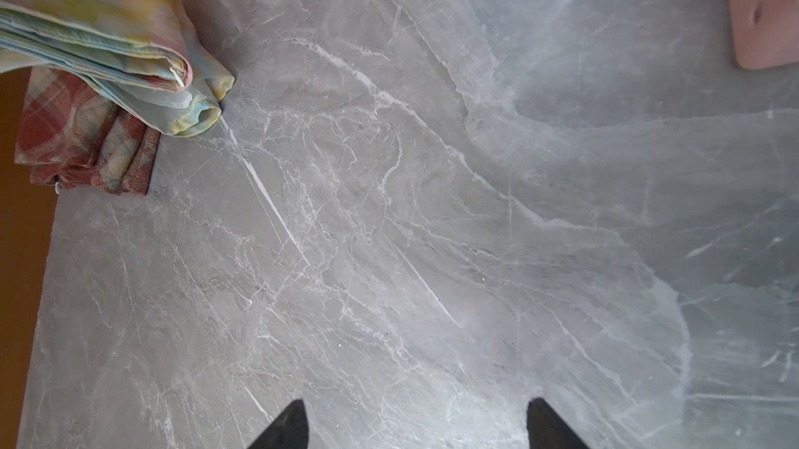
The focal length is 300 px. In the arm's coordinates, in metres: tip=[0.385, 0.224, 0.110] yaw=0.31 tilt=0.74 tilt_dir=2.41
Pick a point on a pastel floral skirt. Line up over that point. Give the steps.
Pastel floral skirt: at (115, 46)
Going straight down, the gripper lands at: (480, 356)
Gap right in the picture ≈ -0.264 m
Gap up in the picture ≈ 0.221 m
Picture right, in the arm's axes = (cos(yaw), sin(yaw)) = (cos(0.31), sin(0.31)) = (0.952, 0.305)
Picture up, in the arm's axes = (-sin(yaw), cos(yaw)) = (-0.305, 0.952)
Move = gap right × picture right + gap up × picture up = -0.264 × (0.952, 0.305) + 0.221 × (-0.305, 0.952) = (-0.319, 0.130) m
Goal = tip + move = (0.385, 0.224) + (-0.319, 0.130) = (0.066, 0.354) m
Length of the move = √((-0.319)² + 0.130²) = 0.344 m
Lined up before the move (within 0.02 m)? 0.344 ≥ 0.02, so no
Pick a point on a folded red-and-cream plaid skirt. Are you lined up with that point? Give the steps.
Folded red-and-cream plaid skirt: at (83, 138)
Going straight down, the gripper lands at: (480, 356)
Gap right in the picture ≈ -0.400 m
Gap up in the picture ≈ 0.190 m
Picture right, in the arm's axes = (cos(yaw), sin(yaw)) = (cos(0.31), sin(0.31)) = (0.952, 0.305)
Picture up, in the arm's axes = (-sin(yaw), cos(yaw)) = (-0.305, 0.952)
Move = gap right × picture right + gap up × picture up = -0.400 × (0.952, 0.305) + 0.190 × (-0.305, 0.952) = (-0.439, 0.059) m
Goal = tip + move = (0.385, 0.224) + (-0.439, 0.059) = (-0.054, 0.283) m
Length of the move = √((-0.439)² + 0.059²) = 0.443 m
Lined up (within 0.02 m)? 0.443 ≥ 0.02, so no
